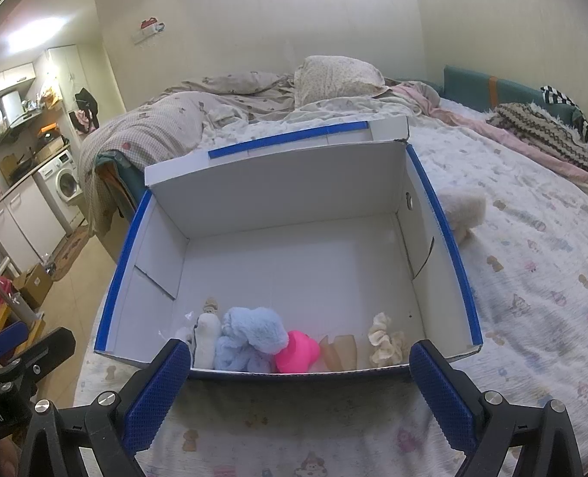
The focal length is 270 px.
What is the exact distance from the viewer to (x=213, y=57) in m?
1.34

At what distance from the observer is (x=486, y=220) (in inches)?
14.46

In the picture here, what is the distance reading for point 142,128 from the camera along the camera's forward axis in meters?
0.60

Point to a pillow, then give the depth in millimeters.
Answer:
[338,76], 1053 millimeters

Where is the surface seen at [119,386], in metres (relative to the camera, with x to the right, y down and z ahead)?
(-0.242, 0.192, 0.262)

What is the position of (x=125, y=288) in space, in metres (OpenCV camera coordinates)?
(-0.190, 0.051, 0.250)

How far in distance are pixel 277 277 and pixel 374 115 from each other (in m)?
0.81

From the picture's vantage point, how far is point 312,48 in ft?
4.46

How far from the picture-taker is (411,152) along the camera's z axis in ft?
0.85

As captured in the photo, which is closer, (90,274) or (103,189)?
(103,189)

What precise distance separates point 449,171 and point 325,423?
0.57 meters

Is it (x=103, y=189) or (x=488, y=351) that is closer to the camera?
(x=488, y=351)

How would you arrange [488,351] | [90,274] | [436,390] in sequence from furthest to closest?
[90,274] > [488,351] > [436,390]

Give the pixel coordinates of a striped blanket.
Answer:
(563, 137)

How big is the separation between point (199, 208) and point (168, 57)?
63.85 inches

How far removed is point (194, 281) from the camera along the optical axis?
14.26 inches

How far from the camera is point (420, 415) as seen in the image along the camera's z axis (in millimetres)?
189

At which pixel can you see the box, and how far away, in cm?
(446,227), 19.8 cm

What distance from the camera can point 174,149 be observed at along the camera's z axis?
0.73 metres

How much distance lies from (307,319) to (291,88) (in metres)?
1.44
